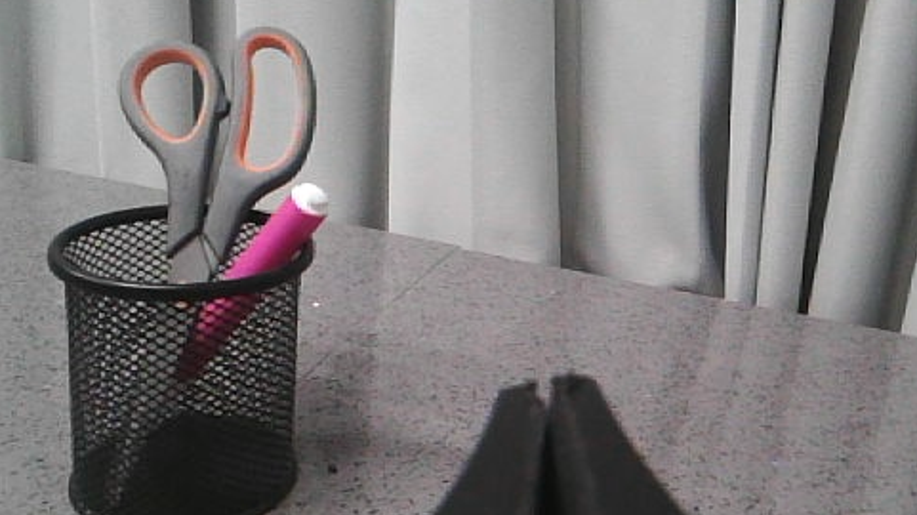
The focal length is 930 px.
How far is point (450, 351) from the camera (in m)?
0.50
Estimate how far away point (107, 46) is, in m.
0.68
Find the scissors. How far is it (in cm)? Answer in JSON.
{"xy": [204, 216], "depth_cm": 37.7}
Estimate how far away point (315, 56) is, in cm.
65.9
